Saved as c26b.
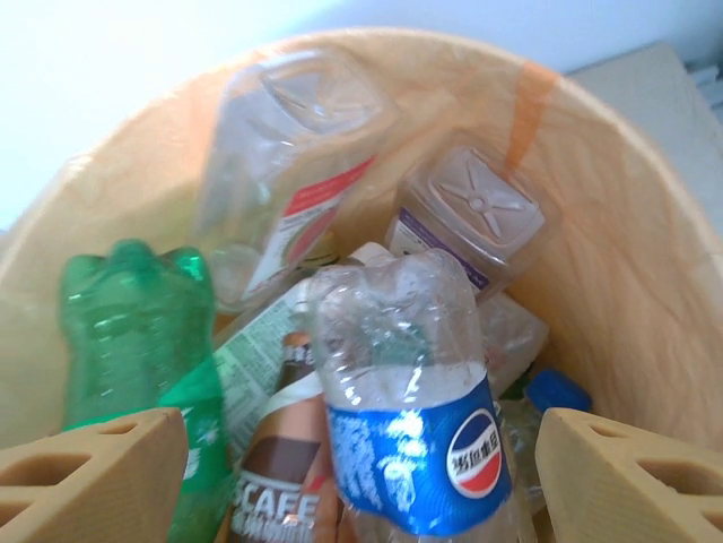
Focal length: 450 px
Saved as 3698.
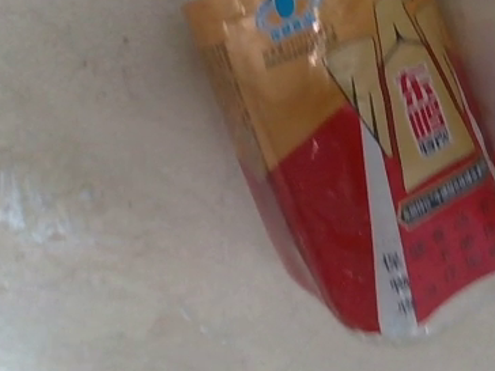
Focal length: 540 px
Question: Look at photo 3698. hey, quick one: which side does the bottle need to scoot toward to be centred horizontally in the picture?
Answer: Left

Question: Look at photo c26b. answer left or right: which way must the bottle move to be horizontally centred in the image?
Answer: Right

